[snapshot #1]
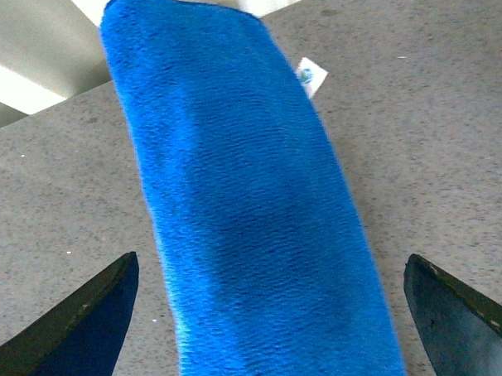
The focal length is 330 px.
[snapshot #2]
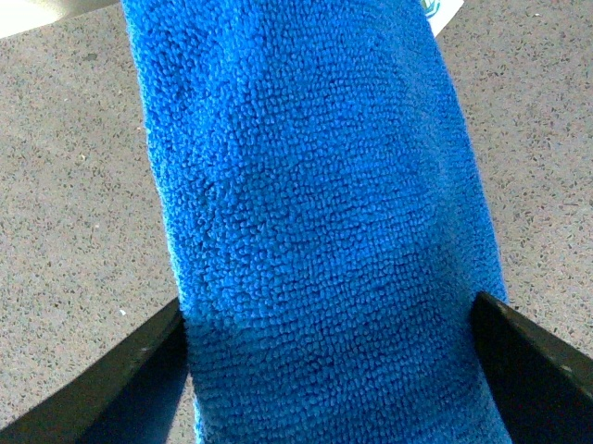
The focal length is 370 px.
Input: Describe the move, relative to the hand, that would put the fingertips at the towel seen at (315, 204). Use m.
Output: Left 0.005m, up 0.032m, back 0.002m.
